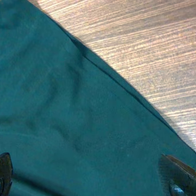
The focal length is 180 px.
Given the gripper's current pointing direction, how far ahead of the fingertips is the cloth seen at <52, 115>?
The cloth seen at <52, 115>: 6.7 inches.
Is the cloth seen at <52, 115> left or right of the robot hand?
Easy: left.
